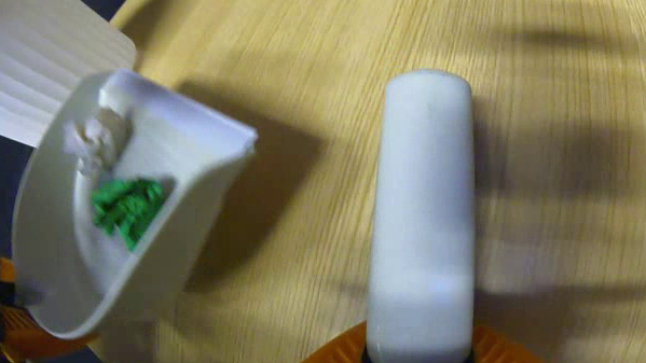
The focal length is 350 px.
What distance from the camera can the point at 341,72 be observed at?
0.679ft

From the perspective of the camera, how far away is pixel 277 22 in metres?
0.250

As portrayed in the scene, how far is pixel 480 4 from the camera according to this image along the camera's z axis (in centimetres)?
17.7

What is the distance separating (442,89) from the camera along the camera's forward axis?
0.109 m

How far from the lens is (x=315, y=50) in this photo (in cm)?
22.3

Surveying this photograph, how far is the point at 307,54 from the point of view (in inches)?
8.84

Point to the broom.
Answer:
(421,207)

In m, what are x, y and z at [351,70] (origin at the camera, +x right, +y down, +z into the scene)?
(0.015, -0.078, 0.204)

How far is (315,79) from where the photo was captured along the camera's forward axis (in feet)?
0.704

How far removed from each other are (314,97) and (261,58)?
70mm

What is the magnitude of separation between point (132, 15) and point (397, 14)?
0.458 m

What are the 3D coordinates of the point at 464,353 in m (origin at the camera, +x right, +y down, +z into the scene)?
(0.038, 0.058, 0.083)

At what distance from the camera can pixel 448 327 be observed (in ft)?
0.280

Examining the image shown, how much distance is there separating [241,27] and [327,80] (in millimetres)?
126
